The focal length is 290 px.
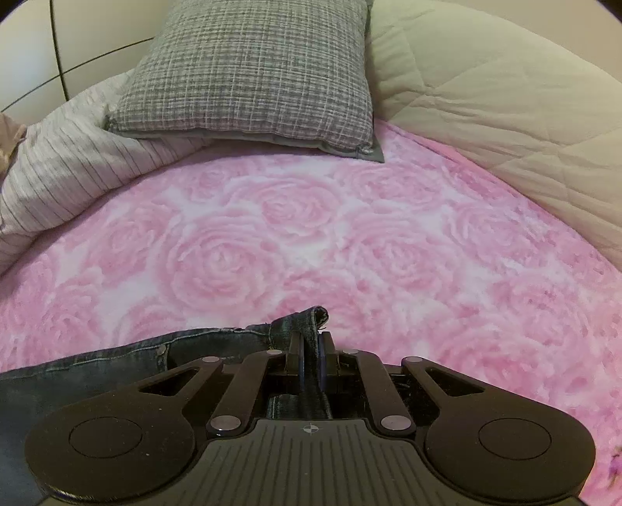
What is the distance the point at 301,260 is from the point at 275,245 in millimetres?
31

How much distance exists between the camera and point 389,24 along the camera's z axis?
0.348 m

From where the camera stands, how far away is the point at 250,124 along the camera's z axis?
0.337m

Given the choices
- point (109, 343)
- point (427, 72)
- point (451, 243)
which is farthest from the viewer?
point (427, 72)

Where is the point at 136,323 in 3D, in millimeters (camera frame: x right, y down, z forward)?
(-148, 48, 208)

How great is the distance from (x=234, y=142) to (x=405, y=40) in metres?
0.330

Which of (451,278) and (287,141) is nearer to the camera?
(451,278)

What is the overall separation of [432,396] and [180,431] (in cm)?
6.0

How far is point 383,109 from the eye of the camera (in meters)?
0.462

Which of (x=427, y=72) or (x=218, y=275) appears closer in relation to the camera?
(x=218, y=275)

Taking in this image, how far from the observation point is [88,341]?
0.193 metres

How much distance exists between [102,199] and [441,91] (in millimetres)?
527

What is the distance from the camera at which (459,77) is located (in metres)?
0.317

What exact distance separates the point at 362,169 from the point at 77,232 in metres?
0.388

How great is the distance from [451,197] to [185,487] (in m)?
0.359

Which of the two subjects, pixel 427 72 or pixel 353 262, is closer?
pixel 353 262

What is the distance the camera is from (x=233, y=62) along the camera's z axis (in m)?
0.293

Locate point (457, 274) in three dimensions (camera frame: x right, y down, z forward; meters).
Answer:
(0.130, 0.007, 0.236)

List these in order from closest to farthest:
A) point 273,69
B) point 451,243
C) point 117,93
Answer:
point 451,243 < point 273,69 < point 117,93

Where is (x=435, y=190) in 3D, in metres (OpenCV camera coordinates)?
(0.151, -0.093, 0.323)

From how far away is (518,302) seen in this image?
20.9 centimetres

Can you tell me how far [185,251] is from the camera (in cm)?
26.2

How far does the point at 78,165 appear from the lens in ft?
0.878
